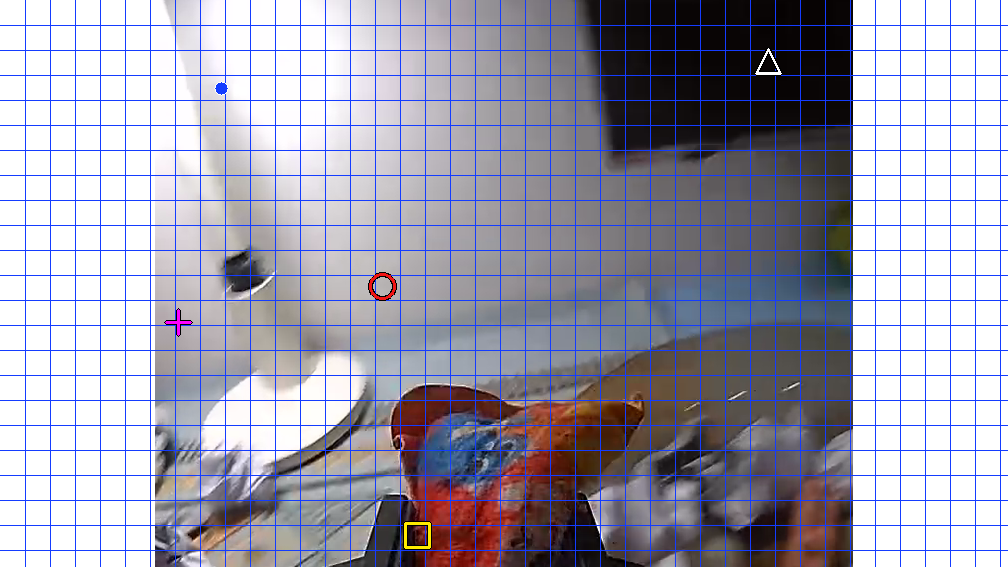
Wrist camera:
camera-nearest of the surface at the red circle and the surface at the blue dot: surface at the blue dot
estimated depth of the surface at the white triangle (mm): 386
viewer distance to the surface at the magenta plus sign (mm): 571
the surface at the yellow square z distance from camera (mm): 103
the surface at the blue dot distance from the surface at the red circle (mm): 238
